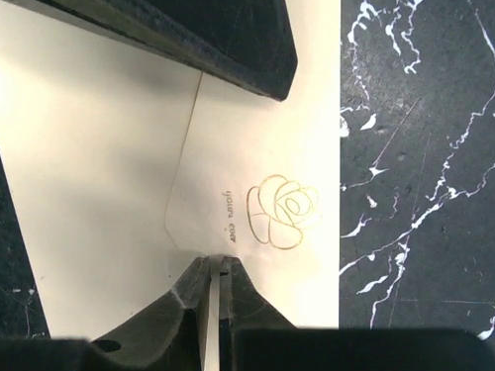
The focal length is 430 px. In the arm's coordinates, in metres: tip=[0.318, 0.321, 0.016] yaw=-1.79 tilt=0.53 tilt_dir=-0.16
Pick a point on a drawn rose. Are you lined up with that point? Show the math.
Drawn rose: at (283, 214)
Spot straight below the gripper: (214, 261)
Error right in the image ≈ 0.024 m
Error up in the image ≈ 0.018 m
Image right, in the arm's axes = (cos(yaw), sin(yaw)) = (cos(-1.79), sin(-1.79)) = (-0.217, -0.976)
Image up, in the arm's axes = (-sin(yaw), cos(yaw)) = (0.976, -0.217)
Move = error right × image right + error up × image up = 0.024 × (-0.217, -0.976) + 0.018 × (0.976, -0.217) = (0.012, -0.027) m
Goal = tip + move = (0.318, 0.321) + (0.012, -0.027) = (0.330, 0.294) m
Distance to move = √(0.012² + (-0.027)²) = 0.030 m
Lined up (within 0.02 m)? 0.030 ≥ 0.02, so no
